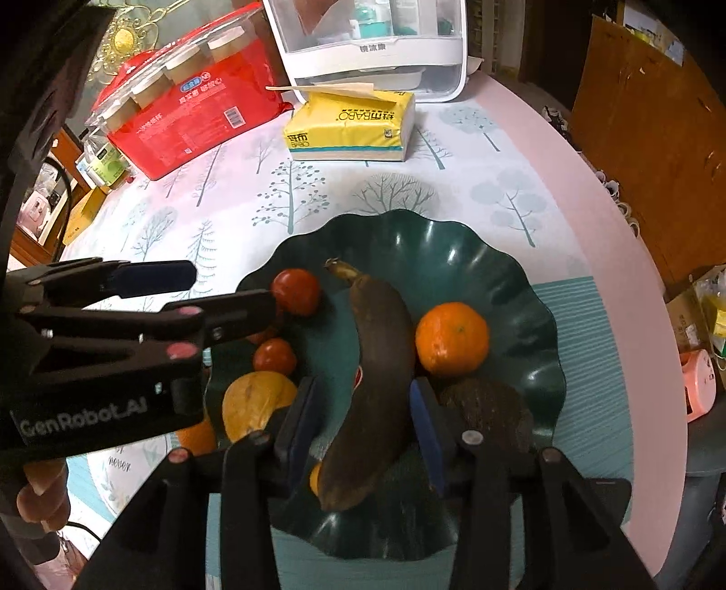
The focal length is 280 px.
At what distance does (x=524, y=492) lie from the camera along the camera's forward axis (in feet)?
0.204

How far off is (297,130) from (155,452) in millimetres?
354

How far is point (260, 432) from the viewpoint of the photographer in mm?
79

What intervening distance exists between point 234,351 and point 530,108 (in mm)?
522

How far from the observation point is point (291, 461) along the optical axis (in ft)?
0.235

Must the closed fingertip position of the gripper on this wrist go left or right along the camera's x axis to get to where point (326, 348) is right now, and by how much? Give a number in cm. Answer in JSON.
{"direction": "left", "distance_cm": 2.7}

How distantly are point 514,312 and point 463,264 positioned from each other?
0.161ft

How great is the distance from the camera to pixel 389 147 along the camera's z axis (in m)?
0.243

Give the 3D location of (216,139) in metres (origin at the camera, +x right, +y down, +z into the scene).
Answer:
(-0.242, -0.282, 0.342)

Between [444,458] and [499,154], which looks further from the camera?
[499,154]

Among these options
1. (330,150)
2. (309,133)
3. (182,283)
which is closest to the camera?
(182,283)

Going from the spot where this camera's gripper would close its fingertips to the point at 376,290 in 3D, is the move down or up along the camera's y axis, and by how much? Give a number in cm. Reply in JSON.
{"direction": "up", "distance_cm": 5.0}

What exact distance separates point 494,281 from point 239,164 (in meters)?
0.343

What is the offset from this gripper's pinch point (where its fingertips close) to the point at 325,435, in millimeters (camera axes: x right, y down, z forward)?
(-26, 43, 38)

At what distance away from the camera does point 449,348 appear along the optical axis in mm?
144

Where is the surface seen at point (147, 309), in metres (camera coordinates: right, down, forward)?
(-0.244, -0.003, 0.242)

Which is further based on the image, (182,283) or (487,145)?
(487,145)

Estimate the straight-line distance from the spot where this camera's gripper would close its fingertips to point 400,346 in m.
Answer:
0.033

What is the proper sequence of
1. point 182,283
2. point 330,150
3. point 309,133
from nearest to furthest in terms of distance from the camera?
point 182,283 → point 309,133 → point 330,150

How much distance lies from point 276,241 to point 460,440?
226 mm

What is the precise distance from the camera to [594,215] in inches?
8.10

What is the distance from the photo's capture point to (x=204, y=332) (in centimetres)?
8.2

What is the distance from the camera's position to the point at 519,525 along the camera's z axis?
0.124 m

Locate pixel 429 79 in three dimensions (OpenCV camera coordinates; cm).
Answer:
(9.2, -33.1, 28.2)

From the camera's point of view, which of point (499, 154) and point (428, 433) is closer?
point (428, 433)

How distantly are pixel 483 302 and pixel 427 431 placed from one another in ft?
0.385

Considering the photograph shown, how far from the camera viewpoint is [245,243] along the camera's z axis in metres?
0.249
